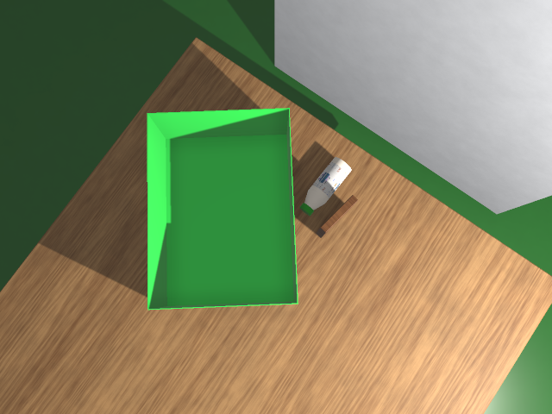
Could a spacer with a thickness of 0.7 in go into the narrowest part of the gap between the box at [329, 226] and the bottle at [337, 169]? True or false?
True
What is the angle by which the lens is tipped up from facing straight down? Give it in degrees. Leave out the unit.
9
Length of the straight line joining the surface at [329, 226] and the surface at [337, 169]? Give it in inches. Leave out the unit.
6.0
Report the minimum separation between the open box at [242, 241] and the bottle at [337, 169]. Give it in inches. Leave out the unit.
0.7
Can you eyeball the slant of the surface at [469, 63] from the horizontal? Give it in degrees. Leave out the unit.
90
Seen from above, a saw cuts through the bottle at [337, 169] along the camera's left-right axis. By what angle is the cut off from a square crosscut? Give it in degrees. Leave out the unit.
38
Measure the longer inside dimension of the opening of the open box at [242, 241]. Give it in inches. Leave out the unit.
14.7
